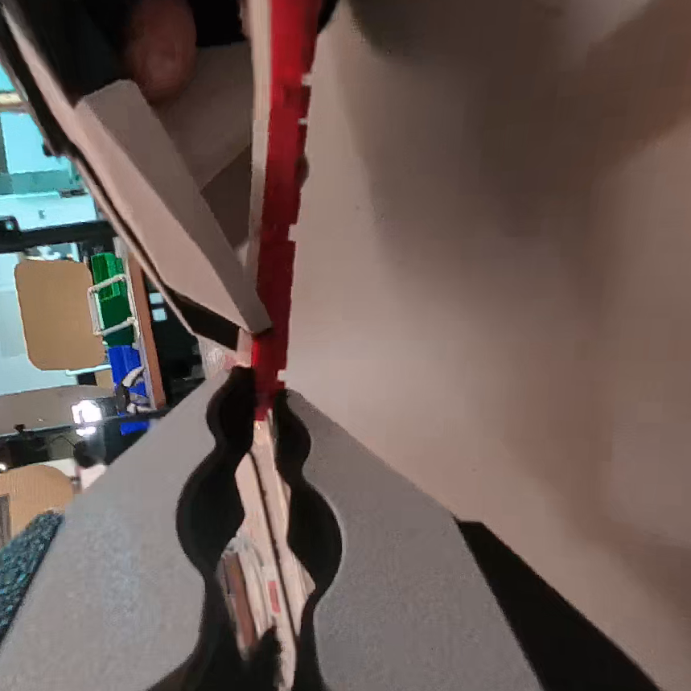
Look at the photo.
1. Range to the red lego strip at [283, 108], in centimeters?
13.5 cm.
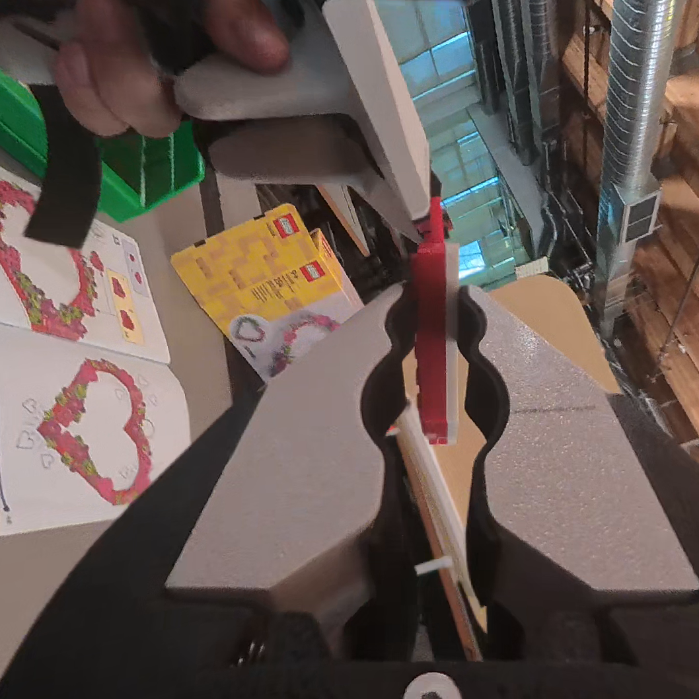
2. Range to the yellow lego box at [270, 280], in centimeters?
57.8 cm.
